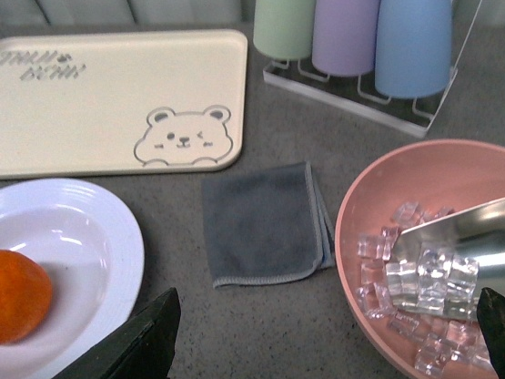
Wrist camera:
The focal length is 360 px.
Query: Is the plate @ column 71, row 225 still farther away than 4 inches along the line the tool tip is pointing? Reply YES or NO.
Result: YES
Query: How should I move, left or right, to get my gripper in line with the grey cloth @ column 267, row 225?
Result: Left
Query: How far do I need to slide sideways to line up with the orange?
Result: Left by 8.6 inches
Query: Give me the side offset to the plate @ column 71, row 225, measured from the fingertips.
Result: Left by 8.9 inches
Query: Is the robot's tool lined up with the cup rack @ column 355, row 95, allowing 2 inches of error? Reply YES or NO.
Result: NO
Query: 10 inches forward along the gripper axis — would that still leave it short of the orange? Reply YES or NO.
Result: NO
